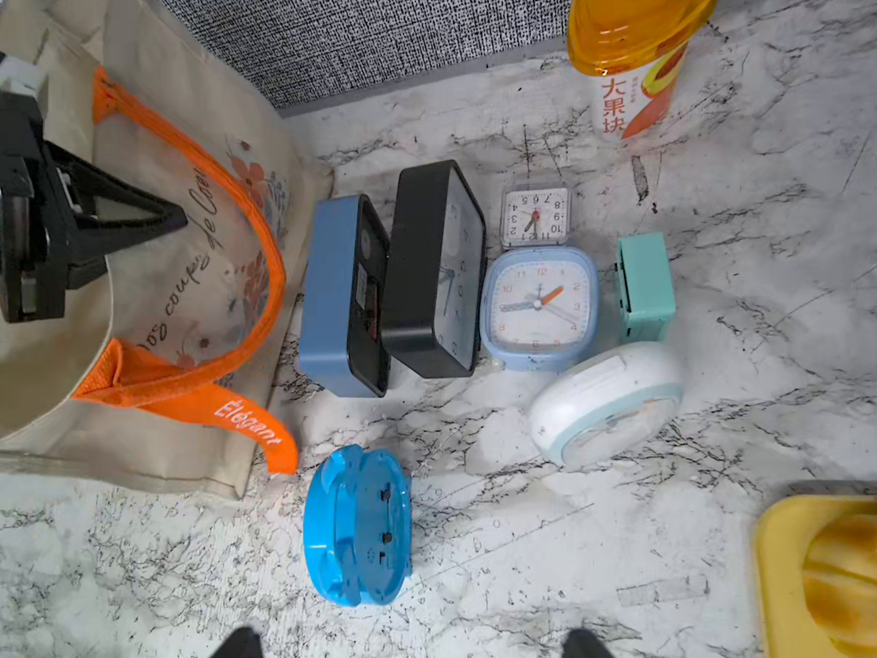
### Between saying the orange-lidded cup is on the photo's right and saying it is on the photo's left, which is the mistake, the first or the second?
the second

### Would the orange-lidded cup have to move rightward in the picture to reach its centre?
no

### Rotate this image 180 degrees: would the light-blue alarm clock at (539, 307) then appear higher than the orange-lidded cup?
yes

